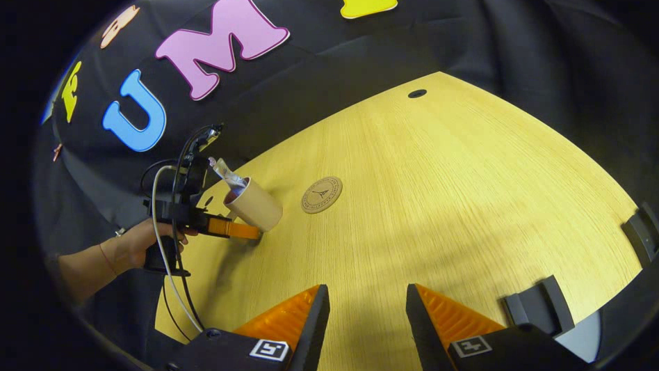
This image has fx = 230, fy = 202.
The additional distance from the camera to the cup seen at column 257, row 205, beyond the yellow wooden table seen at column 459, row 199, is 16.7 centimeters.
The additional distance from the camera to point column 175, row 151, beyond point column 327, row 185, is 27.2 centimeters.
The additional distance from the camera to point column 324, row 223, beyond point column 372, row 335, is 17.4 centimeters.
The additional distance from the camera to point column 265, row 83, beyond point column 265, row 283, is 26.2 centimeters.
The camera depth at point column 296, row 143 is 67.2 centimeters.
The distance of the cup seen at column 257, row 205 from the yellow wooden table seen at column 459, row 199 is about 34.1 centimeters.
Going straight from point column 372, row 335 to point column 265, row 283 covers 20.3 centimeters.
